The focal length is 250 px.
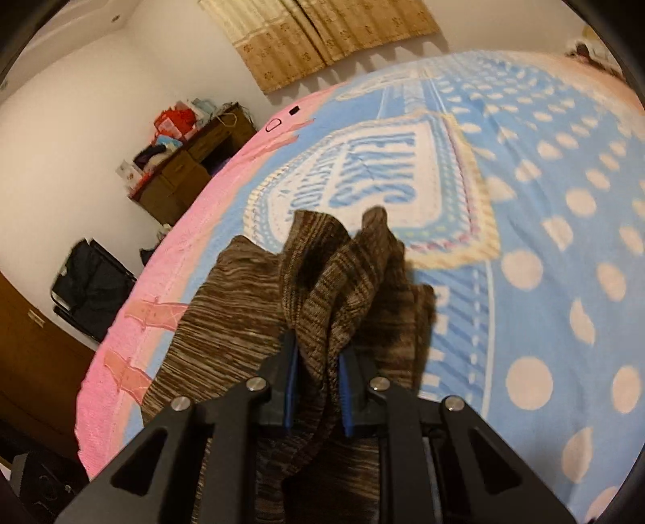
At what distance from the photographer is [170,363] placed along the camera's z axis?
16.1 cm

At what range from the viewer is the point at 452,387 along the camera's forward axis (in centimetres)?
10.2

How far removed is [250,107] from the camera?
1.84 m

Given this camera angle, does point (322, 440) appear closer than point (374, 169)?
Yes

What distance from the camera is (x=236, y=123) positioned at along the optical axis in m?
1.78

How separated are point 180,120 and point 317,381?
7.837 ft

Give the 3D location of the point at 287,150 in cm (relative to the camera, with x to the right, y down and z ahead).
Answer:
(-5.6, -26.0, 46.4)

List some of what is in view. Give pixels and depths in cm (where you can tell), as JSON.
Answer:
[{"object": "dark wooden cabinet", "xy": [190, 169], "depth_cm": 146.8}, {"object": "black bag", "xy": [89, 282]}, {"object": "knit garment", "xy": [335, 274], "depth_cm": 10.4}, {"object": "blanket", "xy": [544, 202]}]

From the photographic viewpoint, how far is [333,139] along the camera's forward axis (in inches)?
14.89

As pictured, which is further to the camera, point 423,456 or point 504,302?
point 504,302

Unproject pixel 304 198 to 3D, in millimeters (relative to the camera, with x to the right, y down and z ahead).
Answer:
(-12, -95, 292)

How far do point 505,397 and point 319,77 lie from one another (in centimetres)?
213.8

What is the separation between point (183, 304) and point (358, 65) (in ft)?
6.44

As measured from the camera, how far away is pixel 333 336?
0.320 ft

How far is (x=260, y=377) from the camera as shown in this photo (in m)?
0.08

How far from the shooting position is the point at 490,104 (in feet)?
0.73

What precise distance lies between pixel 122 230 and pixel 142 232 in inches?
7.19

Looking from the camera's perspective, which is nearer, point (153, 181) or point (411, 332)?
point (411, 332)
